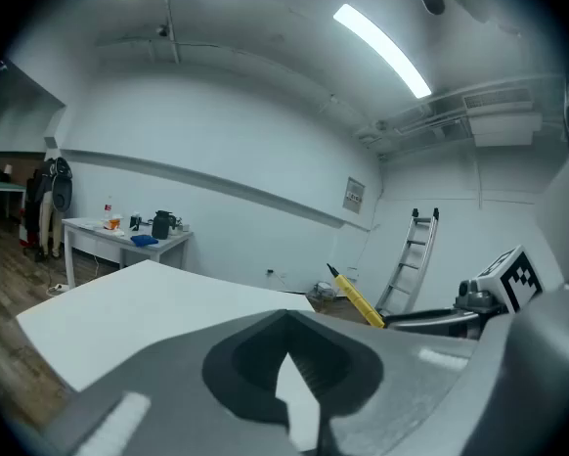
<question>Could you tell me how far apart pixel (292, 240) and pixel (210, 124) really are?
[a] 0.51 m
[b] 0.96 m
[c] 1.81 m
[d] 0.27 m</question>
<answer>[c] 1.81 m</answer>
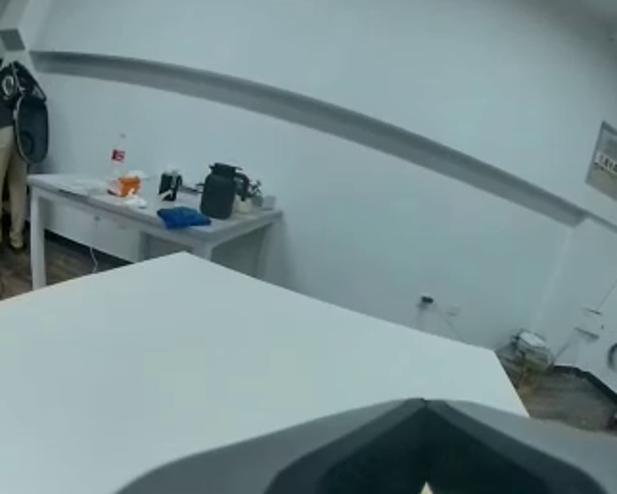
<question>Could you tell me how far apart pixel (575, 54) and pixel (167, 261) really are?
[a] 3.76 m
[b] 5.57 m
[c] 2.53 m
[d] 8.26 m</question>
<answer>[c] 2.53 m</answer>
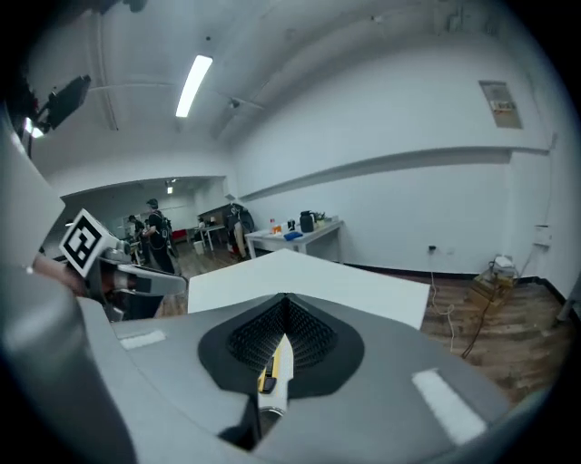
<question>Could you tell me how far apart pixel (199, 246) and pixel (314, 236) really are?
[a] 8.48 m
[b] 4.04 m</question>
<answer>[b] 4.04 m</answer>
